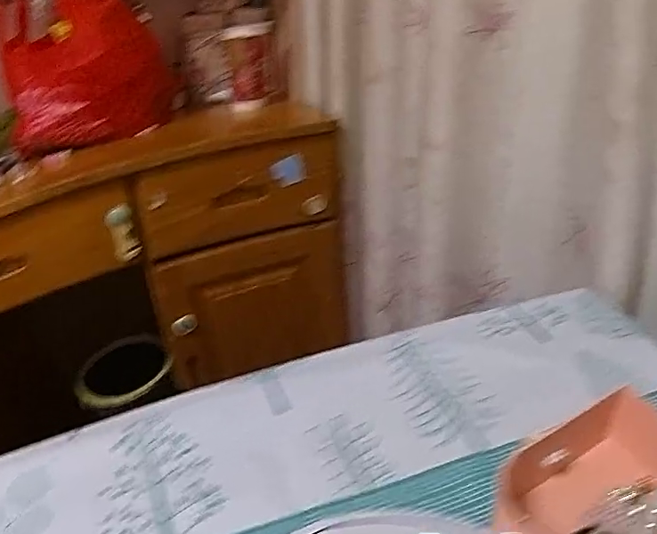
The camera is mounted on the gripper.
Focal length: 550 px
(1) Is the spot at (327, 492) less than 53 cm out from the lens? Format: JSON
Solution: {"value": true}
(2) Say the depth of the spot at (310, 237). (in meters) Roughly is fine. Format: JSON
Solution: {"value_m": 0.98}
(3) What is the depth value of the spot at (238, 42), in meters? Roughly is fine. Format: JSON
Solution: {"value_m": 0.99}
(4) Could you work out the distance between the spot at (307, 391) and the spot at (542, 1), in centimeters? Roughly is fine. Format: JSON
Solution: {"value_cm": 46}
